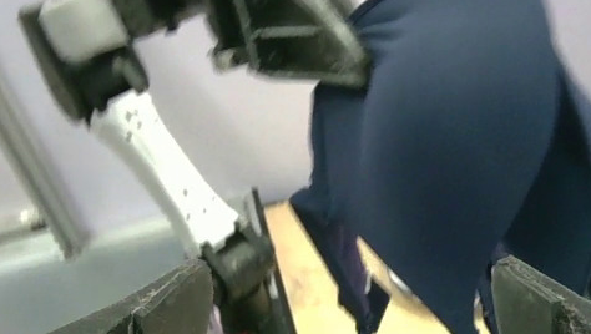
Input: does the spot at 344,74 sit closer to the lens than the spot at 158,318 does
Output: No
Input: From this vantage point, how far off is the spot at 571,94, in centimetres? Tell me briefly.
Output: Maybe 18.4 cm.
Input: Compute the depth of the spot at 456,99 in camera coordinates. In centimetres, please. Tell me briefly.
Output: Roughly 18.6 cm.
